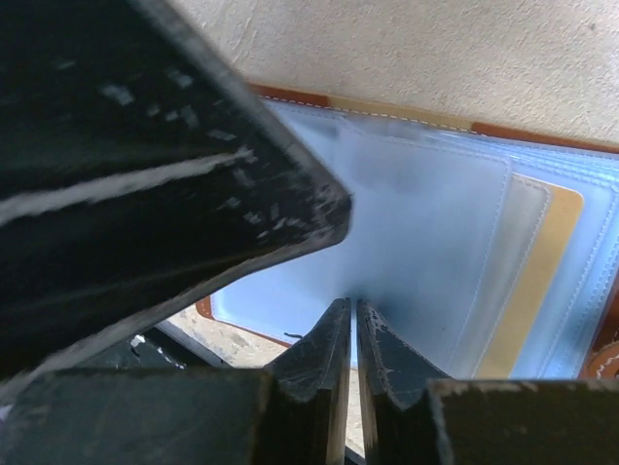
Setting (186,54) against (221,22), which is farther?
(221,22)

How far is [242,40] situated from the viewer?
0.142 metres

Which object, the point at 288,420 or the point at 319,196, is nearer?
the point at 288,420

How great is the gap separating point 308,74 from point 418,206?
5.5 centimetres

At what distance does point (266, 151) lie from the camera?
0.257ft

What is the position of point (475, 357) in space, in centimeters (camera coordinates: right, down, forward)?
(5.5, 4.2, 13.5)

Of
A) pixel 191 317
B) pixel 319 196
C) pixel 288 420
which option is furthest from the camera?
pixel 191 317

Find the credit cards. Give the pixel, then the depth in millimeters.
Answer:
[534,281], 119 millimeters

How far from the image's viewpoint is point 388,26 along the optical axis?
0.119 m

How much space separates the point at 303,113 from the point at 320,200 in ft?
0.187

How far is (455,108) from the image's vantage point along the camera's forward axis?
11.8cm

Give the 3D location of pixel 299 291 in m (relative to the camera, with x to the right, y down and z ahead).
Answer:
(-0.003, 0.022, 0.161)

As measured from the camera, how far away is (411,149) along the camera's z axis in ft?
0.405

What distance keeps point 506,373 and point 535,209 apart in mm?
57

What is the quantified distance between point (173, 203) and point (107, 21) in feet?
0.088

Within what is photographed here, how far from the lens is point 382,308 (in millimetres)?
145

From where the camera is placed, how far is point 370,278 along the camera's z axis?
144 mm

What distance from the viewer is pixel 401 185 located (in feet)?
0.420
